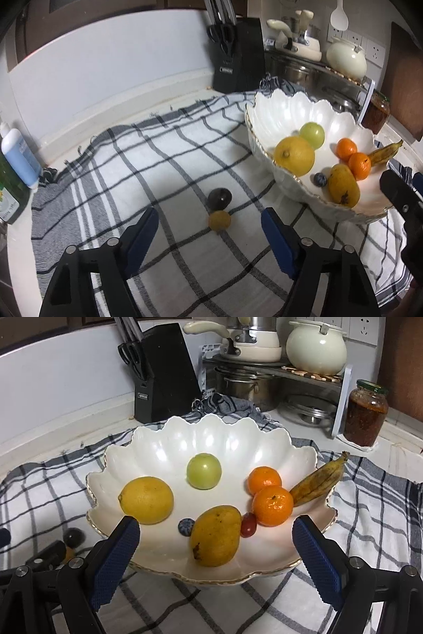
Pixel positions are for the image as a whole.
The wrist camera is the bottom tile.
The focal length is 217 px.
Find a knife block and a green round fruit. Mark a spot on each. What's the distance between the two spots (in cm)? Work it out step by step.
Knife block: at (165, 372), depth: about 43.9 cm
Green round fruit: at (204, 470), depth: about 28.0 cm
Offset across the image: about 22.4 cm
Depth offset = 43.9 - 28.0 = 15.9 cm
Distance = sqrt(offset across the image^2 + depth offset^2) = sqrt(22.4^2 + 15.9^2) = 27.5 cm
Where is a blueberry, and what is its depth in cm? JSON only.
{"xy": [185, 526], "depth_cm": 22.7}
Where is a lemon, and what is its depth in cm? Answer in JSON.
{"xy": [146, 500], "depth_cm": 21.3}
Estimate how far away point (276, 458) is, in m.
0.32
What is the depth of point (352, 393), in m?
0.41
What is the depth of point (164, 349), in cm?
40.9
